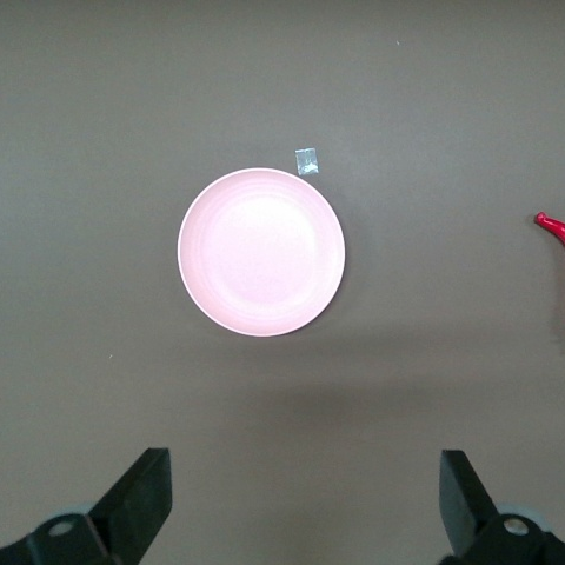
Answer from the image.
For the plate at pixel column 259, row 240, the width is 19.5 cm.
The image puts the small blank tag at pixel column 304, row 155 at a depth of 54.5 cm.
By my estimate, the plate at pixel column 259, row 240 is 55.2 cm from the camera.
